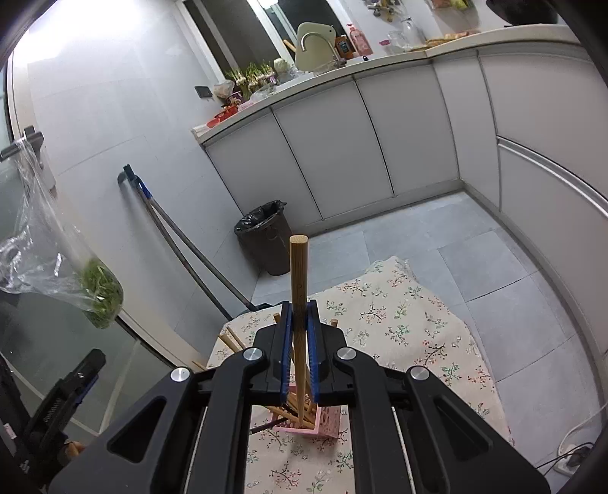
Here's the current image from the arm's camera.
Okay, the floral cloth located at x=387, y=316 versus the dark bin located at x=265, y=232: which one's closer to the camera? the floral cloth
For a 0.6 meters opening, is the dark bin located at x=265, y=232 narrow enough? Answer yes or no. yes
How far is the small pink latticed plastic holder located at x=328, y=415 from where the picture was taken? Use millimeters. 277 millimeters
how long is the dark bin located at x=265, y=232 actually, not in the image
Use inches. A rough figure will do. 14 inches
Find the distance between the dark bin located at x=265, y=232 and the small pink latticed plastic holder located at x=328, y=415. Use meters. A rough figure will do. 0.85 meters
